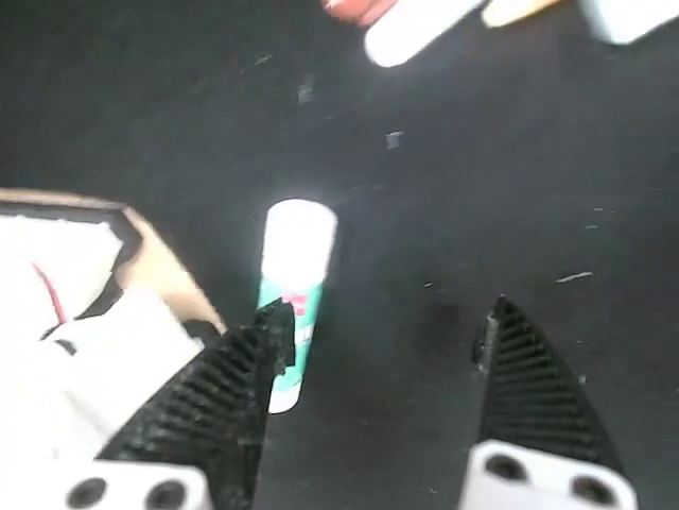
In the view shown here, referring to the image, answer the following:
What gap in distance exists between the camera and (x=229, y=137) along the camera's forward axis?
14.8 centimetres

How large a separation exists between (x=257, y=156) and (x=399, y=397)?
10.9 centimetres

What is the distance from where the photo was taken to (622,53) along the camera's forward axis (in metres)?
0.13

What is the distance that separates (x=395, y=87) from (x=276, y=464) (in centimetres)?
17.1

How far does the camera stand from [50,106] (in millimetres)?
150

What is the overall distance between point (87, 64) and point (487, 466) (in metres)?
0.15

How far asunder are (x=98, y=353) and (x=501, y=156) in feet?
0.46

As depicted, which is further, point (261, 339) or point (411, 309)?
point (411, 309)

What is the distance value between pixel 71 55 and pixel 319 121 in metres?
0.07

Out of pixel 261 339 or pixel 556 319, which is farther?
pixel 556 319

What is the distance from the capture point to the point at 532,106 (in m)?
0.14

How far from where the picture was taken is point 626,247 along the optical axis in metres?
0.15

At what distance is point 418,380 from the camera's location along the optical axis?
187 millimetres

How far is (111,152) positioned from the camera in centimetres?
15.5

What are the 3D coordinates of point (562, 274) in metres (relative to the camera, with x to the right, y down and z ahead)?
(0.075, 0.009, 0.158)

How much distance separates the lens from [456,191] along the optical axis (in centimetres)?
14.9

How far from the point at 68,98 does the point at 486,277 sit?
0.14m

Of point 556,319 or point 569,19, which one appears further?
point 556,319

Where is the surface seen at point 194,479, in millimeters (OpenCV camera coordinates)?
(-21, 35, 74)

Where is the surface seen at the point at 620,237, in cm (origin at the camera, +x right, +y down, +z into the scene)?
(8.9, -0.3, 15.0)

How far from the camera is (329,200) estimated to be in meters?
0.15
